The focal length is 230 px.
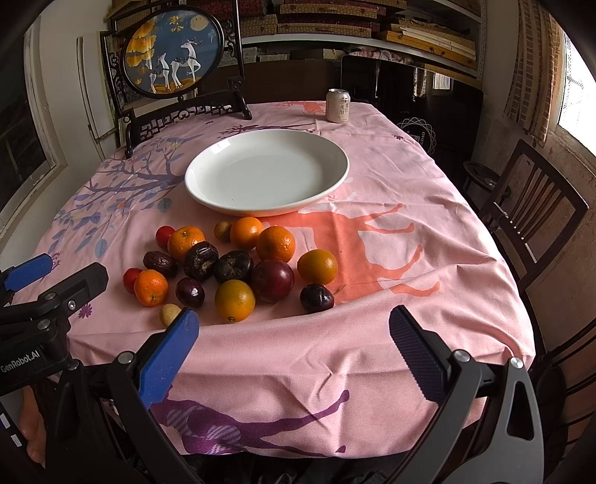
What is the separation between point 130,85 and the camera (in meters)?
0.40

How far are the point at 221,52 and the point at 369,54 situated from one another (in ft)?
3.24

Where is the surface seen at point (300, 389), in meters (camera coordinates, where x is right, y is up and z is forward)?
(0.004, -0.107, 0.143)

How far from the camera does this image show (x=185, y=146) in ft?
1.55

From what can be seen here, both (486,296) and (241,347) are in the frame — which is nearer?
(241,347)

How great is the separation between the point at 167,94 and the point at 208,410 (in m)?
0.73

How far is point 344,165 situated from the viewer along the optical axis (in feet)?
1.07

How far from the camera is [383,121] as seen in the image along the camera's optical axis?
0.56 meters

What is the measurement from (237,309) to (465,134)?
1.65 meters

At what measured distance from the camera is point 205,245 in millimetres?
222

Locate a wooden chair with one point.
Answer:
(529, 219)

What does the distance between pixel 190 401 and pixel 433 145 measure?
1.58 metres

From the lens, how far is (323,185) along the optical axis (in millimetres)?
329

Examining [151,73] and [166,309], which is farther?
[151,73]

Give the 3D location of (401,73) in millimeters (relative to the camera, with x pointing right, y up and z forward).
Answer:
(1299, 2067, 1990)

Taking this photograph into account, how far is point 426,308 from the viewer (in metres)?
0.20

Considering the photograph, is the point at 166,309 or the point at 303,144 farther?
the point at 303,144

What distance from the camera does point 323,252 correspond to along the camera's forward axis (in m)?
0.22

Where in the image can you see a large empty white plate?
(328,186)
